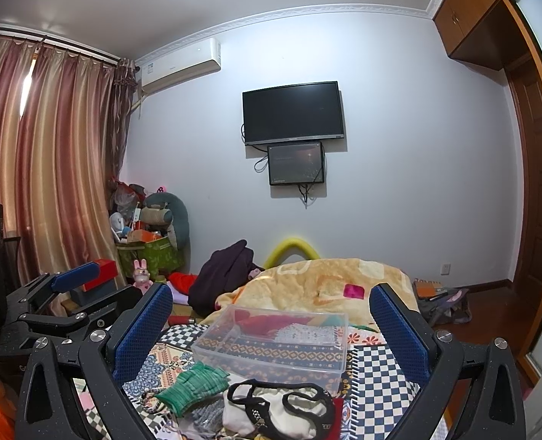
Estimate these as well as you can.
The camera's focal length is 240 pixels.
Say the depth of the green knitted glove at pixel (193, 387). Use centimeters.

27 centimeters, roughly.

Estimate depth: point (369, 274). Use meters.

0.92 meters.

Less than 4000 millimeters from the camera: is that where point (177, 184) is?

Yep

